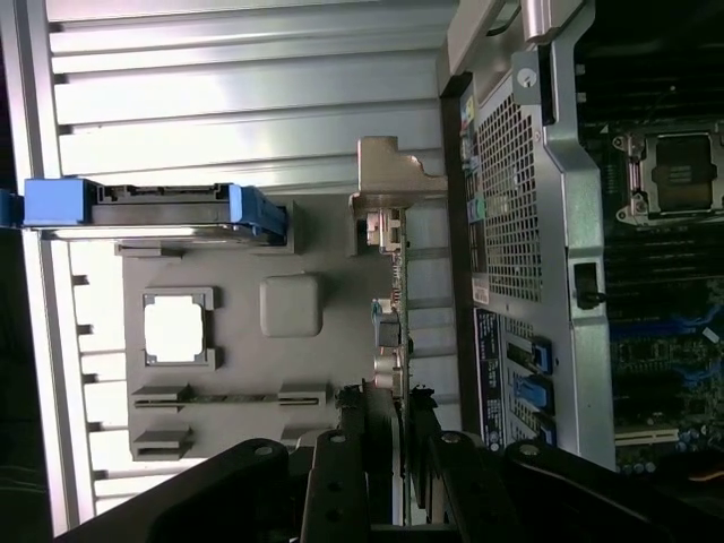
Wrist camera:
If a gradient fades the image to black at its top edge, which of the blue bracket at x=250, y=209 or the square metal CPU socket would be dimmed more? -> the blue bracket
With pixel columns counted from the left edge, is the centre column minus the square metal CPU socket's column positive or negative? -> positive
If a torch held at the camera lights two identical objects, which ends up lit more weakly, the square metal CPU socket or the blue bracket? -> the square metal CPU socket
